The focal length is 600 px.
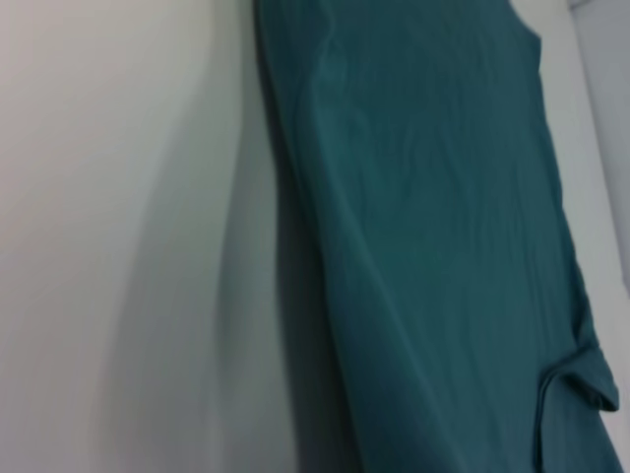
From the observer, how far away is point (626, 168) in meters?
1.006

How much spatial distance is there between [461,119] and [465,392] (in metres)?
0.216

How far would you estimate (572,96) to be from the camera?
0.940 m

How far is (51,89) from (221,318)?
0.301 feet

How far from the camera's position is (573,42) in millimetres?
1082

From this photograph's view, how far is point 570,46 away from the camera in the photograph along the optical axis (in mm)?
1040

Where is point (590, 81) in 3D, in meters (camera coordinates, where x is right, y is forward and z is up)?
(0.513, 1.103, 0.290)

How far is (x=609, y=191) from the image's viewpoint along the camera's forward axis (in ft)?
3.305

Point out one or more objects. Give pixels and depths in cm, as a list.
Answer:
- shirt (443,247): 37.9 cm

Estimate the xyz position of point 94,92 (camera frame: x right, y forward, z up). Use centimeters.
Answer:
(-6.7, 19.0, 4.7)

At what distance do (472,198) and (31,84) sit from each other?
334 millimetres

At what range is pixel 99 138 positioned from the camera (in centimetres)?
18.8

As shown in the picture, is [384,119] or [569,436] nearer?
[384,119]

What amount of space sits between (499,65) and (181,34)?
44.9 centimetres

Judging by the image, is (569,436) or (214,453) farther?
(569,436)

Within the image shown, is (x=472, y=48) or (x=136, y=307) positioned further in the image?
(x=472, y=48)

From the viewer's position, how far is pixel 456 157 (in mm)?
436

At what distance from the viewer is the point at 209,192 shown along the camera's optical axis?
22.1 cm
